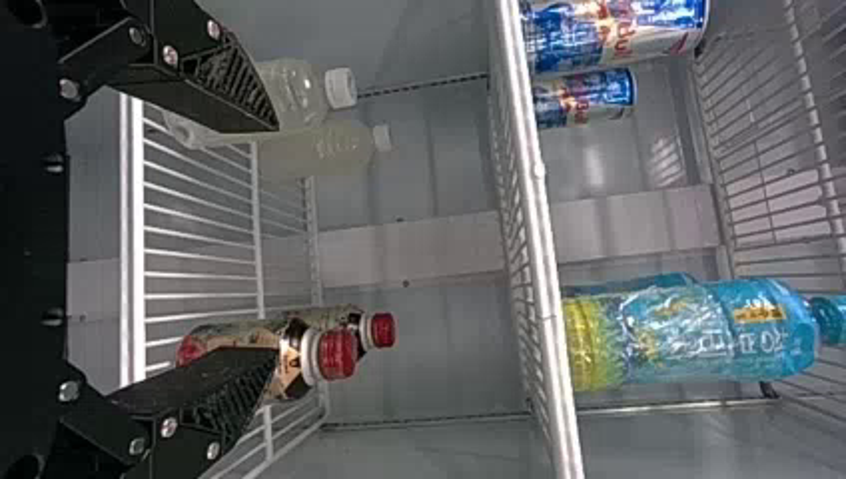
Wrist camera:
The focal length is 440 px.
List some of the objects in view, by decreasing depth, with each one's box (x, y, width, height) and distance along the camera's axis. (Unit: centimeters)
1. clear plastic bottle: [257, 120, 134, 62], 48.1 cm
2. brown bottle with red cap: [283, 305, 112, 52], 46.9 cm
3. white wire rack: [692, 0, 154, 423], 46.5 cm
4. blue silver can: [533, 68, 103, 62], 44.1 cm
5. clear plastic bottle: [164, 58, 193, 92], 34.5 cm
6. brown bottle with red cap: [176, 319, 181, 82], 32.4 cm
7. blue silver can: [521, 0, 187, 76], 30.8 cm
8. blue plastic bottle: [565, 279, 253, 112], 27.4 cm

